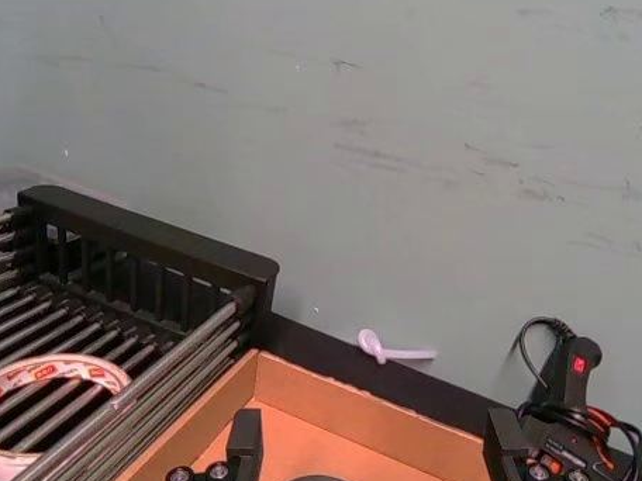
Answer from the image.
The estimated depth of the spot at (21,343) from the camera is 39.5 centimeters.
The photo places the spot at (575,66) at a depth of 34.0 centimeters.
The camera is separated from the spot at (365,87) by 40.5 centimeters.
Seen from the camera, the spot at (275,214) lies at a depth of 47.4 centimeters.
The range from the camera to the spot at (514,106) is 36.3 centimeters.
Seen from the camera, the spot at (406,9) lies at a depth of 37.6 centimeters.
Judging by eye, the spot at (441,107) is 38.5 centimeters from the camera.
